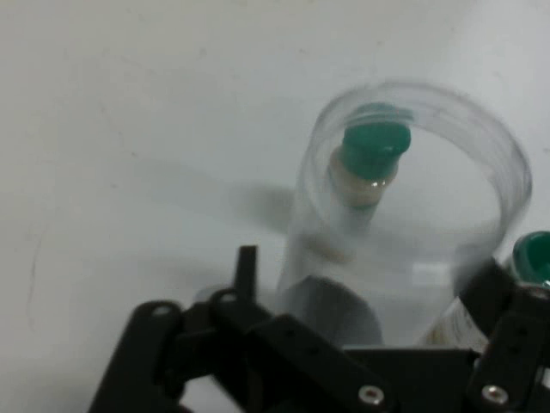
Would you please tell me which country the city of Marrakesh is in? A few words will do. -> It's in Morocco.
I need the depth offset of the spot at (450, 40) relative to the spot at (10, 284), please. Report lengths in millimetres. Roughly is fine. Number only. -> 191
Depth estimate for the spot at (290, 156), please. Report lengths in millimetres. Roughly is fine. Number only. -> 376
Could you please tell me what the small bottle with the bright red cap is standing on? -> The small bottle's cap is actually green, and it appears to be on a whitish surface.
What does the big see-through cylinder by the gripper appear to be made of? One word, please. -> Plastic
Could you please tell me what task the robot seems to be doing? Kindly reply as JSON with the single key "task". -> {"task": "gripping or handling a clear, open cylindrical container"}
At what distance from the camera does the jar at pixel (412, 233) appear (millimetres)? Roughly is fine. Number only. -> 349
